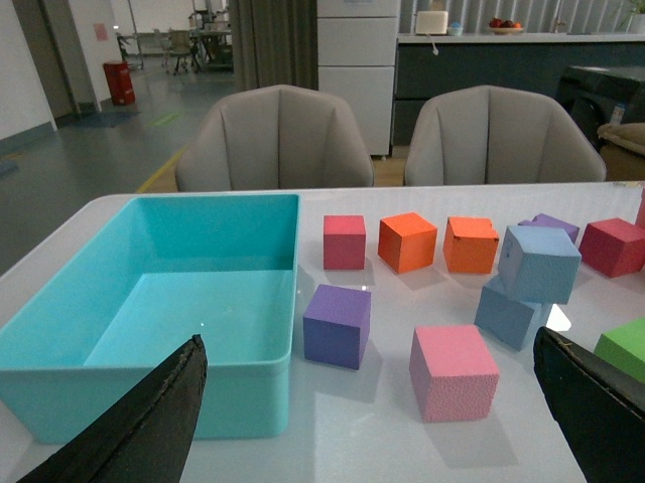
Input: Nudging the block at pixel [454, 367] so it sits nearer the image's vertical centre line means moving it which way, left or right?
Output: left
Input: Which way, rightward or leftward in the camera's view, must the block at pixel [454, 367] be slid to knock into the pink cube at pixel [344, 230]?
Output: leftward
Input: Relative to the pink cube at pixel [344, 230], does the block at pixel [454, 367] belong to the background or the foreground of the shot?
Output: the foreground
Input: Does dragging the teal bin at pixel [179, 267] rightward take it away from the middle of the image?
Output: no
